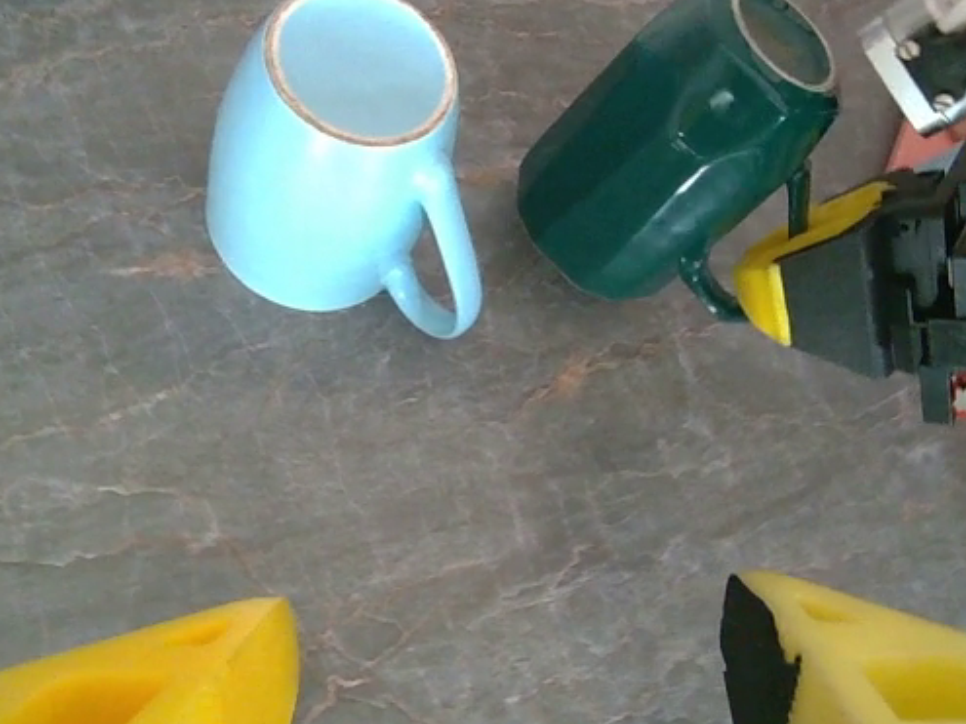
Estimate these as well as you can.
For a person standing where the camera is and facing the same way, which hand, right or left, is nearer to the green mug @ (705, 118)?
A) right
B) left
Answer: A)
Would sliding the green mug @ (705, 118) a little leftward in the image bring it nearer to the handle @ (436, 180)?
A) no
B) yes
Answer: B)
